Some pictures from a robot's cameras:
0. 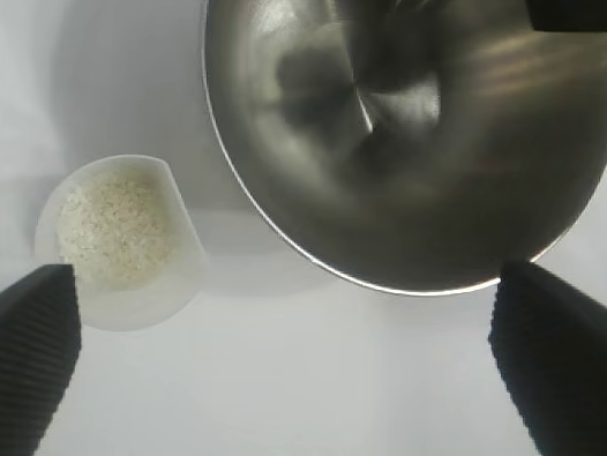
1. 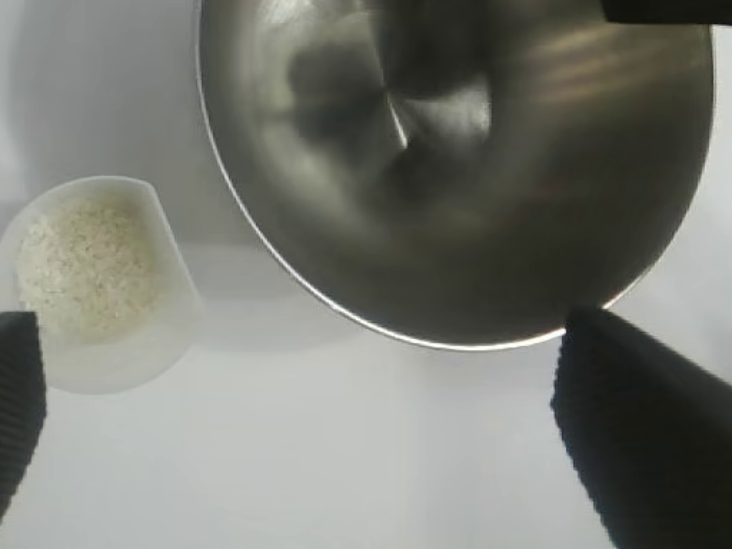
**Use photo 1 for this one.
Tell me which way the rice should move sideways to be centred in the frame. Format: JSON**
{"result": "right"}

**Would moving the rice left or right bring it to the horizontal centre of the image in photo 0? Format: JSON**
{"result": "right"}

